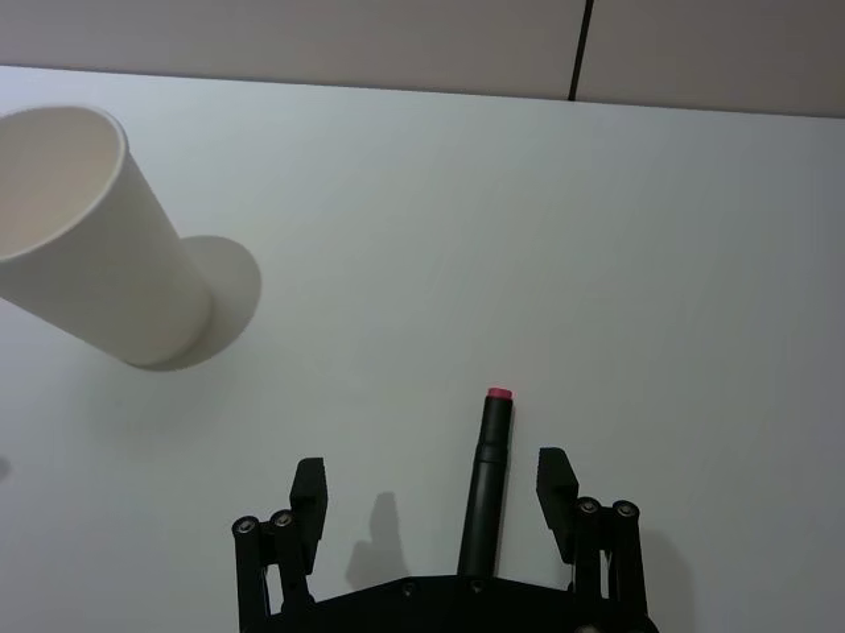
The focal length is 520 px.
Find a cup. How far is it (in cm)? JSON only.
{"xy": [95, 260], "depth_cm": 20.3}
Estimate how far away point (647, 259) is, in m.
0.29
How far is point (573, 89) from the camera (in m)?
0.35
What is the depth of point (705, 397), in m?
0.25
